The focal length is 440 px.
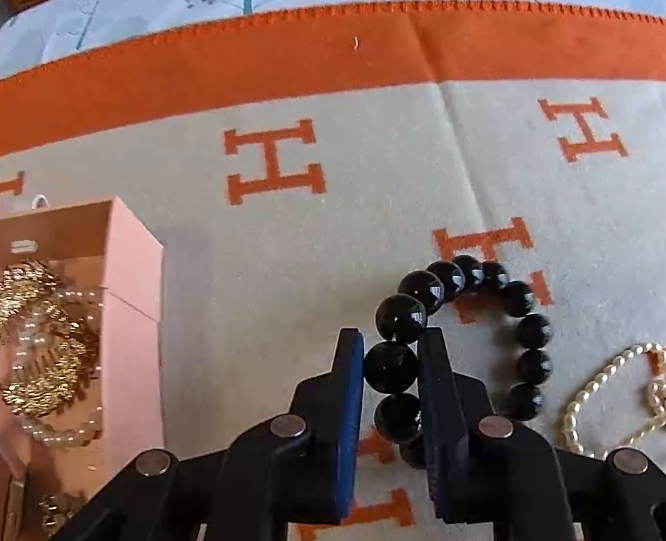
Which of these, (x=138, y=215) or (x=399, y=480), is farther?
(x=138, y=215)

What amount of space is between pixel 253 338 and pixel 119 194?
102 mm

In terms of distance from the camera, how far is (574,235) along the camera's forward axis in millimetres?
189

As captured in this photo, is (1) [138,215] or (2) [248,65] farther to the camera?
(2) [248,65]

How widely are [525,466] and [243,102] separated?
0.21 m

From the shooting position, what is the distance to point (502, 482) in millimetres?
68

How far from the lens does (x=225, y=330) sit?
0.591 ft

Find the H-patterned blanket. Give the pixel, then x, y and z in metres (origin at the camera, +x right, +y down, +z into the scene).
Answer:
[314, 320], at (-0.008, 0.021, 0.181)

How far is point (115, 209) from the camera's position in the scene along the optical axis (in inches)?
5.71

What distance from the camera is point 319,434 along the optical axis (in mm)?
84

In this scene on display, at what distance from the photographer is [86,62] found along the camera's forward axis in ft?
0.78

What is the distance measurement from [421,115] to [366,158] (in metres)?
0.04

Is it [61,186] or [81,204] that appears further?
[61,186]

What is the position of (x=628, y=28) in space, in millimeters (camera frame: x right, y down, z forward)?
(225, -184, 243)

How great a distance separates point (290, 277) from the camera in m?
0.19

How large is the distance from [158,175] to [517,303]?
17.9 cm

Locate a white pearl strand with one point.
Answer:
[599, 377]

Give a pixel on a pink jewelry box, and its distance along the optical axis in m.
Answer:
[135, 263], 0.162 m

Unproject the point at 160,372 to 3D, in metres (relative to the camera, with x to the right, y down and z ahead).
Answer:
(-0.074, 0.044, 0.175)

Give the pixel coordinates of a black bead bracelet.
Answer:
[532, 327]

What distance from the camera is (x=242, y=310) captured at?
18.3 centimetres
